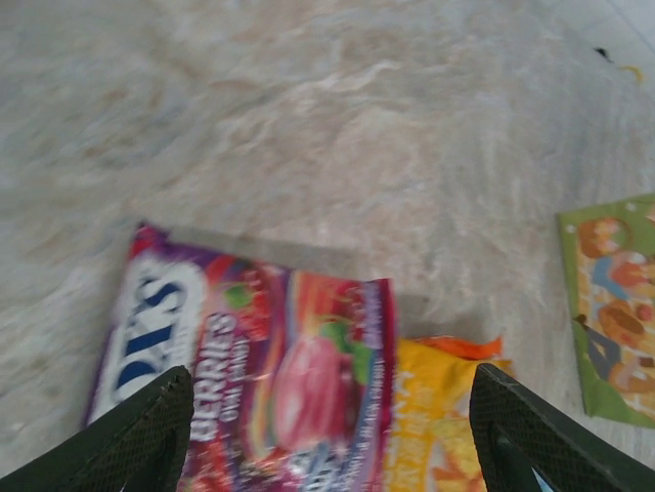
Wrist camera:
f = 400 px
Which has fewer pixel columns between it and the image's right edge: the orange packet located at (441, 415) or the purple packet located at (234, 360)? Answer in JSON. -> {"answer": "the orange packet"}
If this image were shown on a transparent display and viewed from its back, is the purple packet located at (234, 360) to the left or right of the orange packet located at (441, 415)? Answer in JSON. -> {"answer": "right"}
